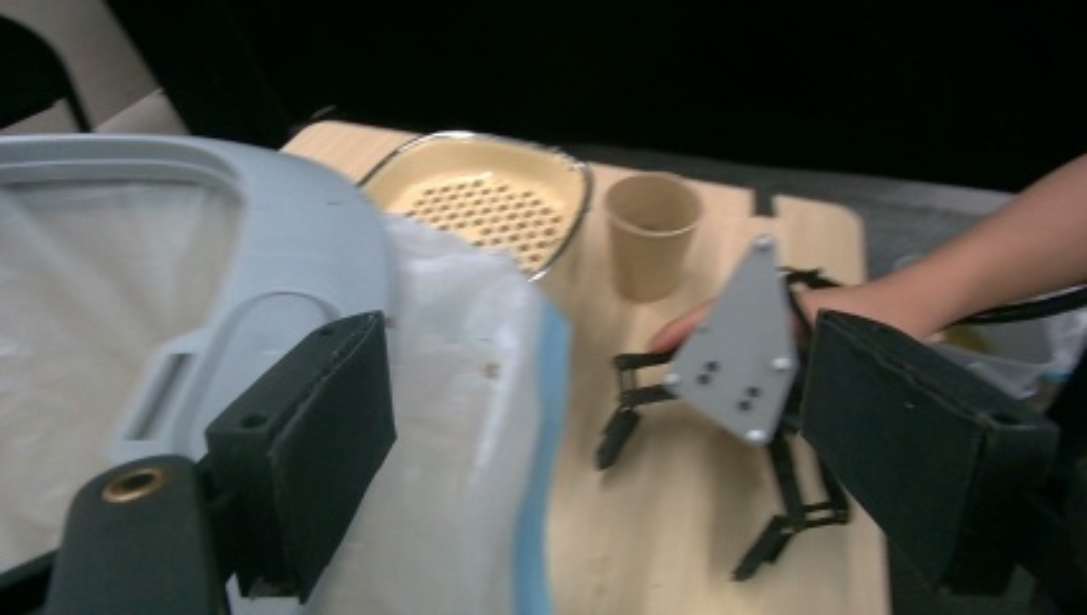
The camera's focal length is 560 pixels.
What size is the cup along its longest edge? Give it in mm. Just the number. 98
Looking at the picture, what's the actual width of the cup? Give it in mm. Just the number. 60
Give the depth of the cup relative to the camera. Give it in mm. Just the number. 441
